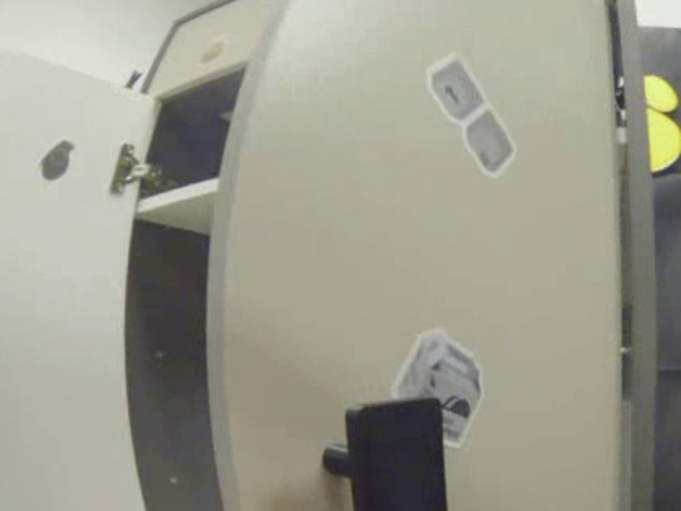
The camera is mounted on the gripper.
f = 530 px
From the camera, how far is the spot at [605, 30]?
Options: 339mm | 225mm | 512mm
339mm
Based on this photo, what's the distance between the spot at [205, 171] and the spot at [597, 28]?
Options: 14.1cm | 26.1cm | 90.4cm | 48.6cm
48.6cm
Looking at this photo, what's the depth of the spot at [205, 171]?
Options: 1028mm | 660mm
660mm
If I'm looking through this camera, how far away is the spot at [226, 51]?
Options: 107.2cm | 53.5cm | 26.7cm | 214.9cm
53.5cm
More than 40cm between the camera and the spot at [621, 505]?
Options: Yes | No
No
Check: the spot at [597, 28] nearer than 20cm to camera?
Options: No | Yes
No
